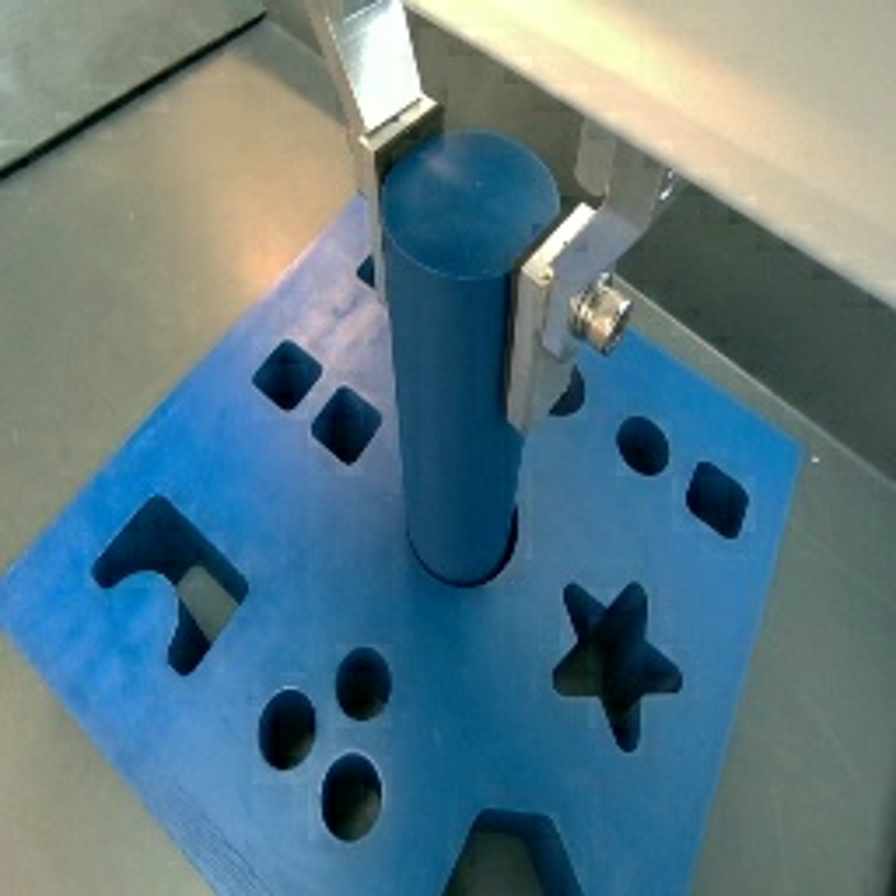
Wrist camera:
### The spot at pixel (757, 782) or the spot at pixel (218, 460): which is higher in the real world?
spot at pixel (218, 460)

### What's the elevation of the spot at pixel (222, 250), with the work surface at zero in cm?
0.0

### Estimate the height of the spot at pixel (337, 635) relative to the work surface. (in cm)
4.9

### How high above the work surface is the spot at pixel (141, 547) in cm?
3.5

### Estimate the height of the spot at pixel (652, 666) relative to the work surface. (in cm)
4.1

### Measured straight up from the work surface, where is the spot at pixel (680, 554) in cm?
4.8

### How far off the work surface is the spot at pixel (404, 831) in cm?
4.9

